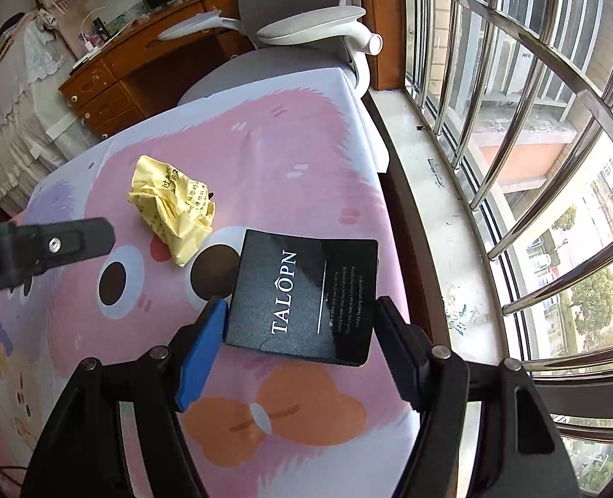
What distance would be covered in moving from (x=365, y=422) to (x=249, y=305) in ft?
0.298

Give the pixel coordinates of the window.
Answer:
[523,130]

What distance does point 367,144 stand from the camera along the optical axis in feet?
0.640

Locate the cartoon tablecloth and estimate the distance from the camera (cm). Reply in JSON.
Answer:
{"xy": [290, 139], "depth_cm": 20.9}

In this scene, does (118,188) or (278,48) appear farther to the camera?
(278,48)

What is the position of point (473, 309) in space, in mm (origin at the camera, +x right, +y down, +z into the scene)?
(351, 134, 468)

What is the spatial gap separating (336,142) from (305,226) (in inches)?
3.08

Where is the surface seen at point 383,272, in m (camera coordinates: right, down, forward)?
(0.045, 0.014, 0.152)

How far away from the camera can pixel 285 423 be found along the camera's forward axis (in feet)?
0.413

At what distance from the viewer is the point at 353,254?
0.425 ft

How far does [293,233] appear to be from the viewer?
173 mm

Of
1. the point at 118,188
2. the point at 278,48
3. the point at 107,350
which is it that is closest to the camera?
the point at 107,350

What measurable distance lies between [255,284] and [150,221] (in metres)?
0.105

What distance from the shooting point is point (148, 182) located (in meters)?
0.152

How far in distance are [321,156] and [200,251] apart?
0.116 metres

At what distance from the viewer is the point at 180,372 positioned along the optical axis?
0.224 ft

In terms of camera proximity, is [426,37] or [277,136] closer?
[277,136]

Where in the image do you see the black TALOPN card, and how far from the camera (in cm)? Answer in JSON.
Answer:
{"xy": [303, 297], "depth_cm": 12.1}

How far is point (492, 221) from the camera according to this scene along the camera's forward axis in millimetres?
497

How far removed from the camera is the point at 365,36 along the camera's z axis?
41.1cm
